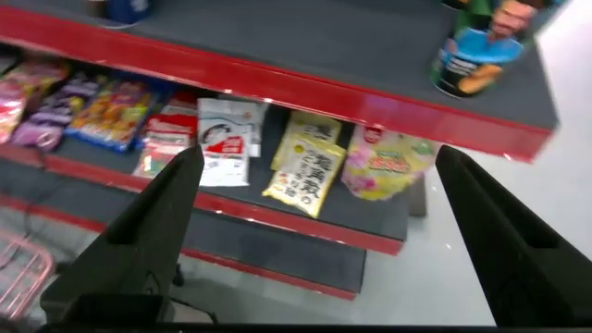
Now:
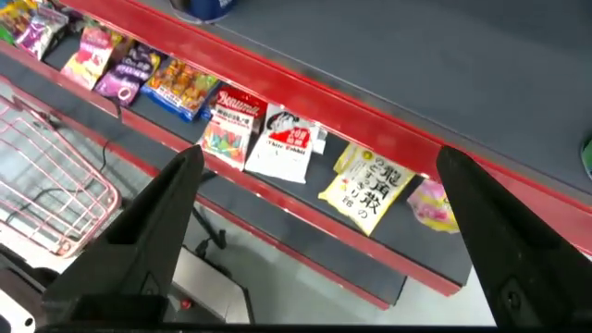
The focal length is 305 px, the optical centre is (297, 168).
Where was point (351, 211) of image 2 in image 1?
[295, 200]
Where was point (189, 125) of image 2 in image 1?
[122, 158]
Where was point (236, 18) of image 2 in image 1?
[155, 20]
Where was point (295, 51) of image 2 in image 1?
[209, 38]
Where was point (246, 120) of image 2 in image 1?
[180, 139]
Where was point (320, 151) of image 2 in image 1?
[256, 154]
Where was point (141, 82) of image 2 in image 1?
[64, 125]
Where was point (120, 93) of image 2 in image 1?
[41, 140]
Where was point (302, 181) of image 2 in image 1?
[246, 184]
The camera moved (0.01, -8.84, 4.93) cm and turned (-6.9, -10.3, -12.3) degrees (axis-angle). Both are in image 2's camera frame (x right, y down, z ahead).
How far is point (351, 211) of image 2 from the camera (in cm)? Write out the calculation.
Match in image 1: (295, 200)
Lens distortion: small
Without the rotation = (295, 200) rotated by (6.9, 10.3, 12.3) degrees = (347, 168)
Disparity in y = 168 − 211 = -43 px
Pixels from centre = 168 − 168 = 0 px
Depth = (focal length × move down − pixels from centre × move ahead) / disparity = (305 × (-8.84) − 0 × 4.93) / (-43) = (-2696.2 − 0) / (-43) = -2696.2 / (-43) = 62.7 cm
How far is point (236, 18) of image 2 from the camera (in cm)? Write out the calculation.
Match in image 1: (155, 20)
Lens distortion: small
Without the rotation = (155, 20) rotated by (6.9, 10.3, 12.3) degrees = (247, -40)
Disparity in y = -40 − 18 = -58 px
Pixels from centre = -40 − 168 = -208 px
Depth = (focal length × move down − pixels from centre × move ahead) / disparity = (305 × (-8.84) − (-208) × 4.93) / (-58) = (-2696.2 − (-1025.44)) / (-58) = -1670.76 / (-58) = 28.8 cm
